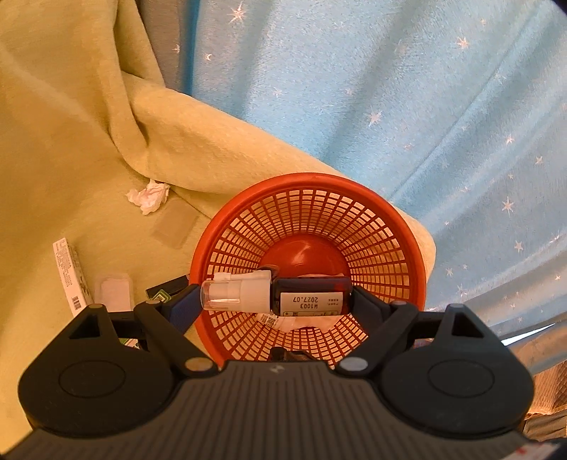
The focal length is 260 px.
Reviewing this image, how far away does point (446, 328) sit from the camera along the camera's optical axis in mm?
70

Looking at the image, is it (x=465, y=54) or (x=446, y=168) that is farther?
(x=446, y=168)

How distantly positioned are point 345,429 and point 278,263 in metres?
0.35

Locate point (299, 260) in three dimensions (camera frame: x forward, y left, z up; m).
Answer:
(0.395, -0.028, -0.045)

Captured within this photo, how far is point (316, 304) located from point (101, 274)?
0.36m

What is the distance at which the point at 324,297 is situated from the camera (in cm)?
13.7

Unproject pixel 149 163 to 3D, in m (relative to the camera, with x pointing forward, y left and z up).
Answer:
(0.401, 0.226, 0.114)

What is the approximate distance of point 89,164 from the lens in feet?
1.07

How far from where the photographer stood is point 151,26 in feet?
0.96

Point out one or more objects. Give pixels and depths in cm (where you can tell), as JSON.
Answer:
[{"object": "red mesh basket", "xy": [308, 180]}, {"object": "dark spray bottle", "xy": [308, 297], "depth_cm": 13.8}]

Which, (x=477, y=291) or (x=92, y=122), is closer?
(x=92, y=122)

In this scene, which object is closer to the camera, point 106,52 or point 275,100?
point 106,52

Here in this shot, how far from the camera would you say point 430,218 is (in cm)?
50.3

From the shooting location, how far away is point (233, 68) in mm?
355

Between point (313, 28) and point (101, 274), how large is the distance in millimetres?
470

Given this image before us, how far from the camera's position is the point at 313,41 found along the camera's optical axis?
0.944 feet

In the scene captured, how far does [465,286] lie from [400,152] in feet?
1.11

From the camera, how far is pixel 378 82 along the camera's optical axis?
303 millimetres
